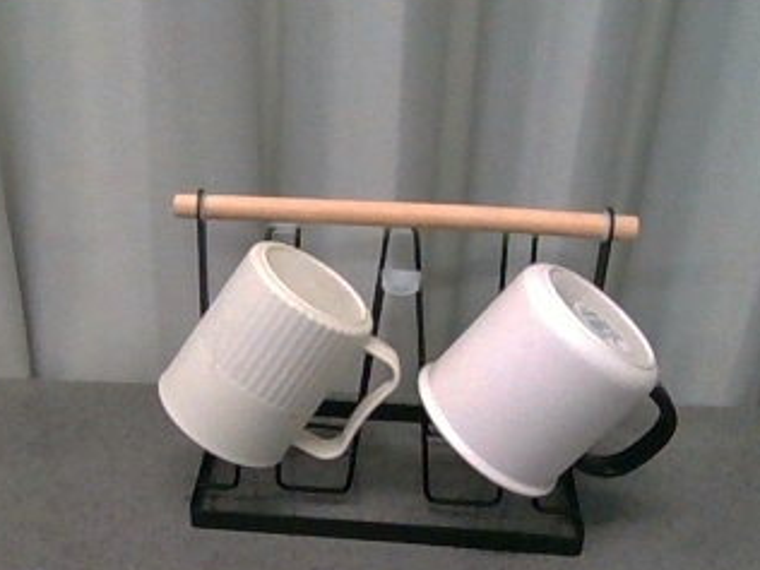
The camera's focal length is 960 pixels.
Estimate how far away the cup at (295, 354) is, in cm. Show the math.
Actual size: about 11.4 cm
Edge pixels: (219, 456), (347, 285)
Size in pixels = sqrt((347 - 219)^2 + (456 - 285)^2) = 214 px
Distance = focal length * actual size / size in pixels = 960 * 11.4 / 214 = 51.1 cm
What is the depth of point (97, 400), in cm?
68.5
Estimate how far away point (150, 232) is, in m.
0.64
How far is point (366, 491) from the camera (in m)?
0.58
